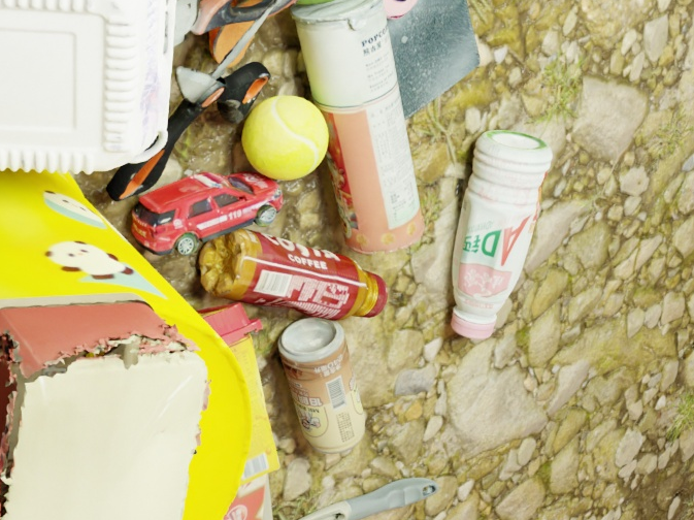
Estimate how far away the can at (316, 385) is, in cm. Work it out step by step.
Edge pixels: (303, 318), (337, 453)
Real span ≈ 12.3 cm
Span in pixels = √((337 - 303)² + (453 - 318)²) = 139 px
Focal length ≈ 950 px
Depth = focal length · real span / span in pixels = 950 · 12.3 / 139 = 84.1 cm
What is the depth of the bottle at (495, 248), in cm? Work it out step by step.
Edge pixels: (519, 132), (467, 337)
Real span ≈ 19.9 cm
Span in pixels = √((519 - 467)² + (337 - 132)²) = 211 px
Depth = focal length · real span / span in pixels = 950 · 19.9 / 211 = 89.6 cm
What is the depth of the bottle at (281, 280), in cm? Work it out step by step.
Edge pixels: (197, 256), (387, 293)
Real span ≈ 16.0 cm
Span in pixels = √((387 - 197)² + (293 - 256)²) = 194 px
Depth = focal length · real span / span in pixels = 950 · 16.0 / 194 = 78.4 cm
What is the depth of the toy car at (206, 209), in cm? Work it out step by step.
Edge pixels: (132, 237), (276, 181)
Real span ≈ 11.6 cm
Span in pixels = √((276 - 132)² + (237 - 181)²) = 155 px
Depth = focal length · real span / span in pixels = 950 · 11.6 / 155 = 71.1 cm
